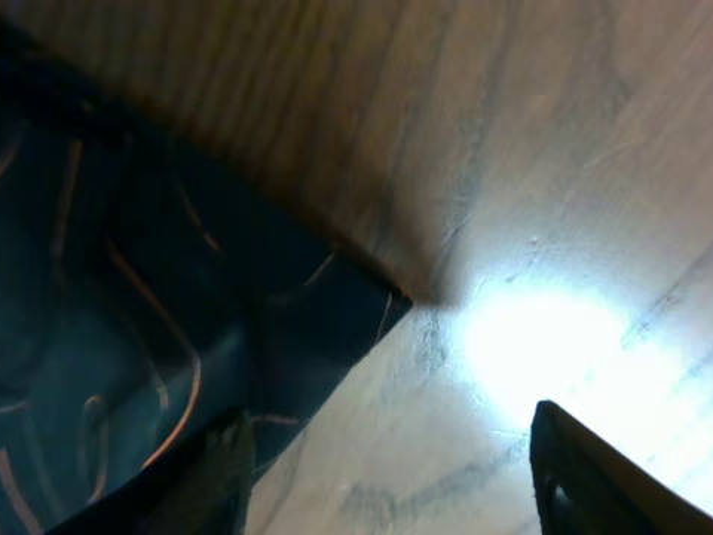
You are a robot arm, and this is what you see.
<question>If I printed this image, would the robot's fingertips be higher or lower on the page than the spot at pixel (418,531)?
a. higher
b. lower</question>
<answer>a. higher</answer>
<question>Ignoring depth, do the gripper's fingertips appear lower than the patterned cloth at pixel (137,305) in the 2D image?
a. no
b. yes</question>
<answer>b. yes</answer>
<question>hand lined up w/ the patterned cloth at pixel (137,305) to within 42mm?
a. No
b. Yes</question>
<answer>a. No</answer>
